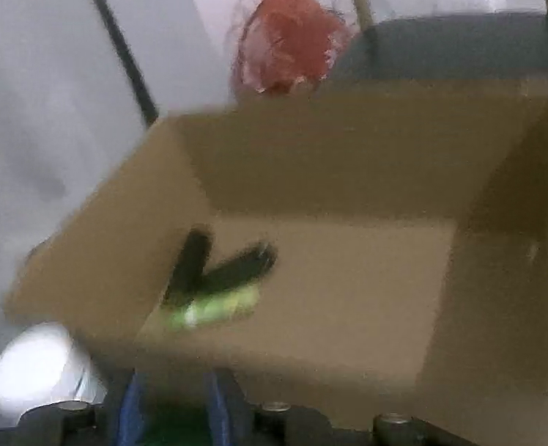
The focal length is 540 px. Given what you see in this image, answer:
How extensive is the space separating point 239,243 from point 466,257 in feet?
0.624

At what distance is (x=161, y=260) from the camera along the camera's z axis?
437 millimetres

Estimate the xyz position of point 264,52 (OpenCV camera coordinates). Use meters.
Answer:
(-0.015, -0.412, 1.296)

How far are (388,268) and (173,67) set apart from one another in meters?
1.209

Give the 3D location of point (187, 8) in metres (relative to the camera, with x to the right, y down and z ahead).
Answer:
(-0.201, -0.540, 1.300)

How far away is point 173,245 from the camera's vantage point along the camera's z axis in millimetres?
452

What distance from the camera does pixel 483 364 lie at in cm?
31.2

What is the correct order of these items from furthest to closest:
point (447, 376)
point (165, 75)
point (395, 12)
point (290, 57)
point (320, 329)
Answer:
point (395, 12) > point (165, 75) > point (290, 57) > point (320, 329) > point (447, 376)

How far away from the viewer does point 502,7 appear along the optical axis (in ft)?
5.038

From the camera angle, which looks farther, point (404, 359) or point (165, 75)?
point (165, 75)

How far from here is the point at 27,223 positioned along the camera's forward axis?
1.314m

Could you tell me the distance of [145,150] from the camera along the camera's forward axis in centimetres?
41.6

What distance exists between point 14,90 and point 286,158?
41.99 inches

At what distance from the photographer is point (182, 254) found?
1.481 ft

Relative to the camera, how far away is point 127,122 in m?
1.564

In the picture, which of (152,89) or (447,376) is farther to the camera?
(152,89)

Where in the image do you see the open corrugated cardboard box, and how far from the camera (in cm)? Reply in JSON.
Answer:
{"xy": [324, 338], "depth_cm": 36.2}

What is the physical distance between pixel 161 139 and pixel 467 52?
21.01 inches
